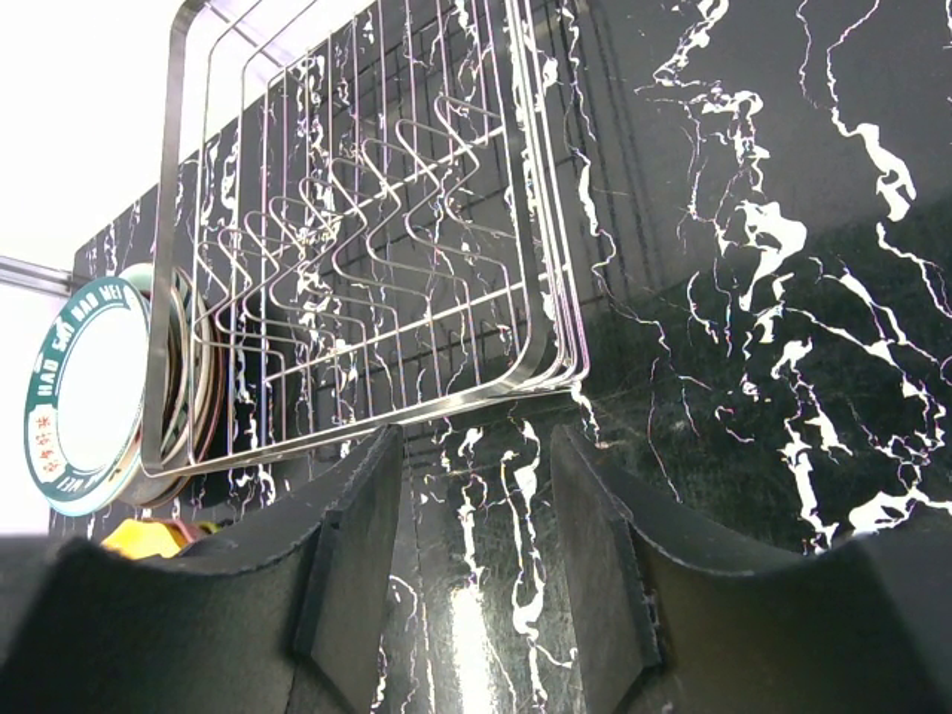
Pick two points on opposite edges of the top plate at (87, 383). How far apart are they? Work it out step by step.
Actual size ~ 20.8 cm
Edge pixels: (62, 512), (109, 278)
Apparent size = sqrt((109 - 62)**2 + (512 - 278)**2) = 239 px
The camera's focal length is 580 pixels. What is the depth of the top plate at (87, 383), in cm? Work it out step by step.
Depth = focal length * actual size / apparent size = 580 * 20.8 / 239 = 50.5 cm
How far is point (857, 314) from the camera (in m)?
0.263
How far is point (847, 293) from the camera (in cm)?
26.7
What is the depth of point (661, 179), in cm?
33.1
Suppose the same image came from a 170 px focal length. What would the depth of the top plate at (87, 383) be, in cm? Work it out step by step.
Depth = focal length * actual size / apparent size = 170 * 20.8 / 239 = 14.8 cm
